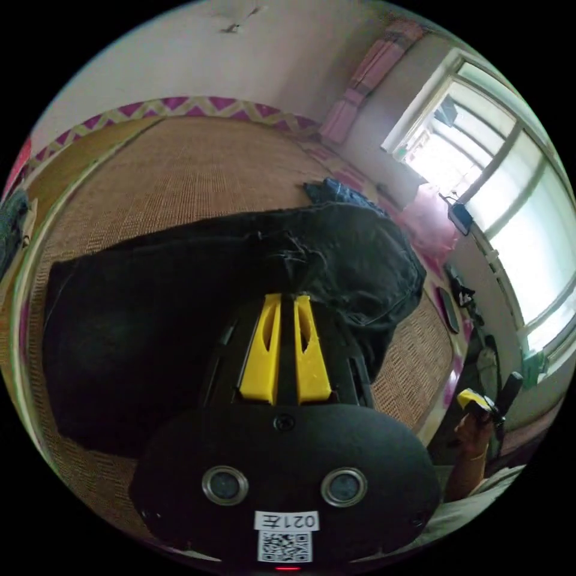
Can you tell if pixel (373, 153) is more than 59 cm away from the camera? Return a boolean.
True

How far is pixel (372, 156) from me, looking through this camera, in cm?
~111.7 cm

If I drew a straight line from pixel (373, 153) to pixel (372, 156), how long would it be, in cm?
~3.4 cm

